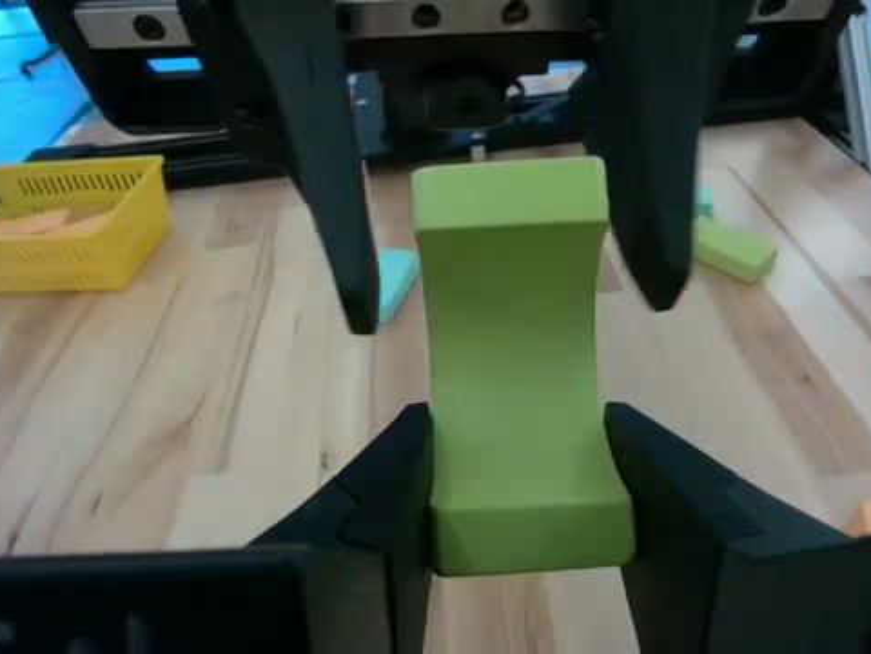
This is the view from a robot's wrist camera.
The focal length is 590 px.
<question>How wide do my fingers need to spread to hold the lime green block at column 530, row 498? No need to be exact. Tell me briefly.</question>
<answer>Best guess: 3 centimeters.</answer>
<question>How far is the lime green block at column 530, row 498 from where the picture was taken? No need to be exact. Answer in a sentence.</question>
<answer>The lime green block at column 530, row 498 sits about 9 centimeters away.</answer>
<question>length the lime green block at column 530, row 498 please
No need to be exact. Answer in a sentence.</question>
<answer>It's 6 centimeters long.</answer>
